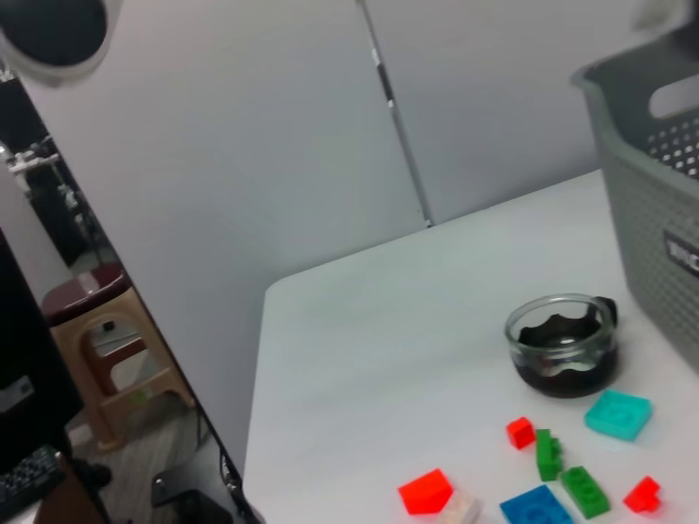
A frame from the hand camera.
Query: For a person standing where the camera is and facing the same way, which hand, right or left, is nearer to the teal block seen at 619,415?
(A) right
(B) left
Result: (A)
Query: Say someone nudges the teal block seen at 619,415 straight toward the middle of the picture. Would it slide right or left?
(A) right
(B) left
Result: (B)
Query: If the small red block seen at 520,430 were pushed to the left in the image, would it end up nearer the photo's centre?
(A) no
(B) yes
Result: (B)
